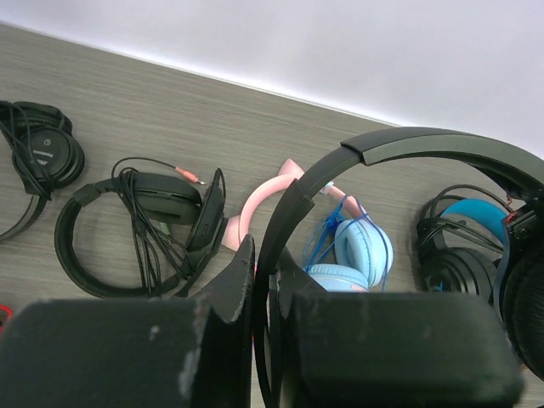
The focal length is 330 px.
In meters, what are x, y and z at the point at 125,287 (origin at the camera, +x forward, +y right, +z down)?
(0.395, -0.175, 0.097)

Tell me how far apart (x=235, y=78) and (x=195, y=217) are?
0.270m

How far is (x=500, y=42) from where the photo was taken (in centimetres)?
44.6

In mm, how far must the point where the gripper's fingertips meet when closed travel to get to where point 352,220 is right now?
301

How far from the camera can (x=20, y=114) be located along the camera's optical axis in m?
0.371

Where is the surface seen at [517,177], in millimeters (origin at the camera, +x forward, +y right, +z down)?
(104, 77, -9)

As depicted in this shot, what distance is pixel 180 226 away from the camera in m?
0.432

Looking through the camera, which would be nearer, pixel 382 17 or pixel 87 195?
pixel 87 195

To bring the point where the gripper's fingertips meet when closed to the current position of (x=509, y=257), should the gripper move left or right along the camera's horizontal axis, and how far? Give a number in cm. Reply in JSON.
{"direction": "right", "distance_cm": 8.8}

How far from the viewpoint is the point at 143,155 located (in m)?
0.460

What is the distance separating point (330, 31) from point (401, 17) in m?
0.093

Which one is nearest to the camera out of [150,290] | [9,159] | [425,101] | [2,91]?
[150,290]

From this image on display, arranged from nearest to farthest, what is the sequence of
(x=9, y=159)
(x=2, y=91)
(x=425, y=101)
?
(x=9, y=159)
(x=2, y=91)
(x=425, y=101)

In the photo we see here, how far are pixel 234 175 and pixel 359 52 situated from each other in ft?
0.841

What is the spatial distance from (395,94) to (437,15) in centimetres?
14.1

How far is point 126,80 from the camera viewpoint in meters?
0.498

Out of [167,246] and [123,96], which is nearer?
[167,246]

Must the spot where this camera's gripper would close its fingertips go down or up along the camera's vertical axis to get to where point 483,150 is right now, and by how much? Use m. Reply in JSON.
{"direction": "up", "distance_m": 0.035}

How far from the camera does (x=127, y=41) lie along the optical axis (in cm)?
50.3

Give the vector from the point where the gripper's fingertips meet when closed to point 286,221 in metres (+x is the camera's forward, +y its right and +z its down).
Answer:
(-0.049, 0.007, -0.014)

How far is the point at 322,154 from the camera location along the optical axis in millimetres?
537

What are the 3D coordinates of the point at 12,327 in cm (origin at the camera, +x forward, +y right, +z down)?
(3.2, -2.5, 1.2)

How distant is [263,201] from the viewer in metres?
0.479

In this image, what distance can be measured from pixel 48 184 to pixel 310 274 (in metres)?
0.316

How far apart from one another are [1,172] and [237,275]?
0.449 metres

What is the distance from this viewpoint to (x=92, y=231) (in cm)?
40.9

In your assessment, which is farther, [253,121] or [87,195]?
[253,121]
